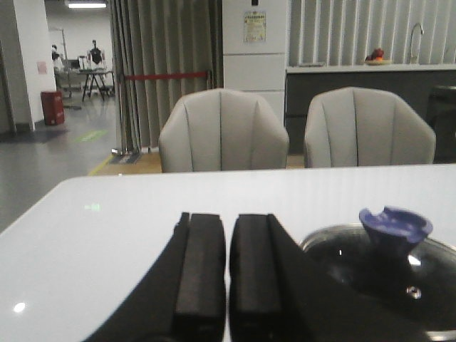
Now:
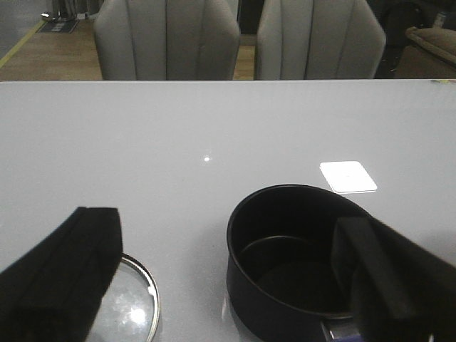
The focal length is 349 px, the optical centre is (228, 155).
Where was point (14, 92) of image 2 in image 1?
[90, 183]
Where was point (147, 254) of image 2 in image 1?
hidden
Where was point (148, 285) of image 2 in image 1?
hidden
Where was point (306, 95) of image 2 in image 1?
[361, 177]
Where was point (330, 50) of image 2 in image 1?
[379, 150]
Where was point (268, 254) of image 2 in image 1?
hidden
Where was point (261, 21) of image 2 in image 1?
[307, 126]
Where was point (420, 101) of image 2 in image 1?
out of view
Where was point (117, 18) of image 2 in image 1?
[179, 131]
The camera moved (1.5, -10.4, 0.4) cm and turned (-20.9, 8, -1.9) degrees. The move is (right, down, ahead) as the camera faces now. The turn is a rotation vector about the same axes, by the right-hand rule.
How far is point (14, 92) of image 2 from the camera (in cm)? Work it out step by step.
In image 1: (90, 183)
Lens distortion: small
Corrected for the turn = (90, 183) rotated by (20.9, -8, 1.9) degrees = (23, 44)
Shift in y = 44 − 92 = -48 px
Pixels from centre = 44 − 155 = -111 px
Depth = (focal length × move down − pixels from centre × move ahead) ÷ shift = (349 × (-10.4) − (-111) × 0.4) ÷ (-48) = (-3629.6 − (-44.4)) ÷ (-48) = -3585.2 ÷ (-48) = 74.7 cm
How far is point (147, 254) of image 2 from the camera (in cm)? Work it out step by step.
In image 1: hidden, so can't triangulate
Depth ≈ 43.5 cm
